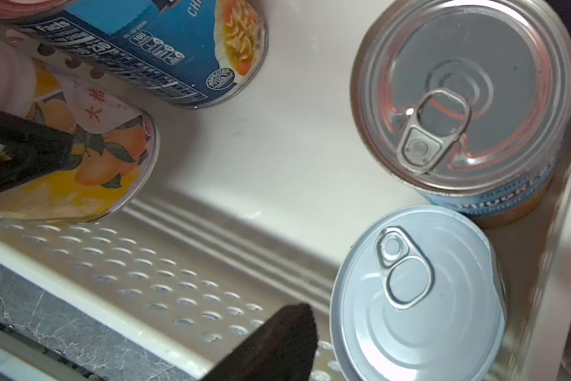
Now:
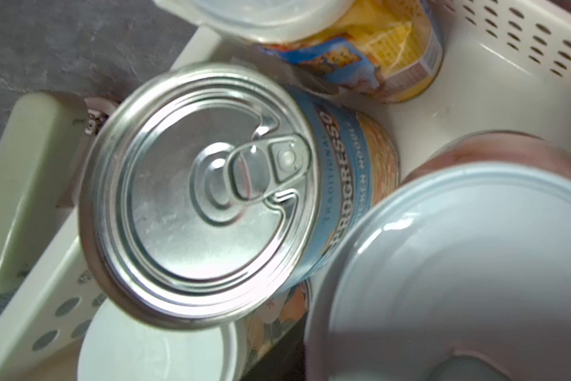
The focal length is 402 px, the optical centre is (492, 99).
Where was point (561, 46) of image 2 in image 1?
out of view
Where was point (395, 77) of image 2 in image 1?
out of view
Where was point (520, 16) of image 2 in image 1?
out of view
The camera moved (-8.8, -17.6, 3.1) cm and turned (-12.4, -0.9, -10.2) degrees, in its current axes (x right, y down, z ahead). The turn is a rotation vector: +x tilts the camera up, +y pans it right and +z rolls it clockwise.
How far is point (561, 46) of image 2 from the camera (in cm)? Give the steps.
In image 1: out of view, so can't triangulate
Depth by eye ≈ 19.7 cm
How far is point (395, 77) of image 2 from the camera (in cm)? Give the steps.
In image 1: out of view, so can't triangulate
Depth by eye ≈ 21.0 cm
